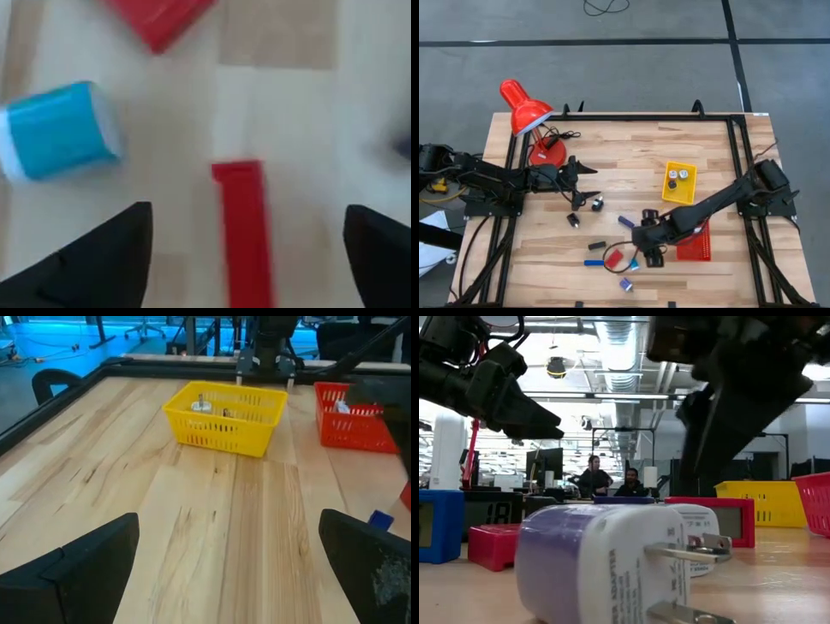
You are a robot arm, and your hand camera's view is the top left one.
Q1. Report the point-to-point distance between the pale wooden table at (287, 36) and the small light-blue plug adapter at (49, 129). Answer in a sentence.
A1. The distance is about 9.3 centimeters.

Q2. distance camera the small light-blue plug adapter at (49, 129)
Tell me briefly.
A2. Roughly 13.0 centimeters.

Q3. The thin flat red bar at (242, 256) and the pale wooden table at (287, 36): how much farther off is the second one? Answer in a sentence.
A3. Depth difference is 3.8 centimeters.

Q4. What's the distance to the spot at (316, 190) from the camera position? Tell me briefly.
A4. 15.1 centimeters from the camera.

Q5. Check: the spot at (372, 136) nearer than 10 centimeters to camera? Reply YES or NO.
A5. NO

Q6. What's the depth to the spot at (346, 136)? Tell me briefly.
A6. Roughly 15.2 centimeters from the viewpoint.

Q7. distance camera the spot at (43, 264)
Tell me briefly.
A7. Roughly 7.1 centimeters from the viewpoint.

